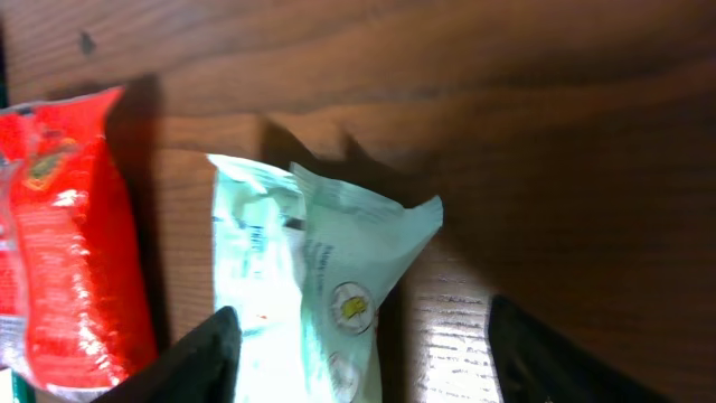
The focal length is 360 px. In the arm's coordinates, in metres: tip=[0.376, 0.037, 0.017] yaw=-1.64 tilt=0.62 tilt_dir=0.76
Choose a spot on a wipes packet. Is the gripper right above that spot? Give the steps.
Wipes packet: pixel (319, 242)
Spot straight below the gripper: (354, 333)
Gap right in the image ≈ -0.010 m
Gap up in the image ≈ 0.023 m
Image right, in the arm's axes = (cos(yaw), sin(yaw)) = (cos(-1.64), sin(-1.64)) = (-0.069, -0.998)
Image up, in the arm's axes = (-sin(yaw), cos(yaw)) = (0.998, -0.069)
Move = gap right × image right + gap up × image up = -0.010 × (-0.069, -0.998) + 0.023 × (0.998, -0.069) = (0.024, 0.008) m
New position = tip + move = (0.376, 0.037) + (0.024, 0.008) = (0.400, 0.045) m
Length of the move = √(0.024² + 0.008²) = 0.025 m
Lined up (within 0.02 m)? 0.025 ≥ 0.02, so no
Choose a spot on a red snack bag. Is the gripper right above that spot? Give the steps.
Red snack bag: pixel (87, 334)
Spot straight below the gripper: (354, 333)
Gap right in the image ≈ -0.133 m
Gap up in the image ≈ -0.027 m
Image right, in the arm's axes = (cos(yaw), sin(yaw)) = (cos(-1.64), sin(-1.64)) = (-0.069, -0.998)
Image up, in the arm's axes = (-sin(yaw), cos(yaw)) = (0.998, -0.069)
Move = gap right × image right + gap up × image up = -0.133 × (-0.069, -0.998) + (-0.027) × (0.998, -0.069) = (-0.018, 0.135) m
New position = tip + move = (0.376, 0.037) + (-0.018, 0.135) = (0.358, 0.172) m
Length of the move = √((-0.018)² + 0.135²) = 0.136 m
Lined up (within 0.02 m)? 0.136 ≥ 0.02, so no
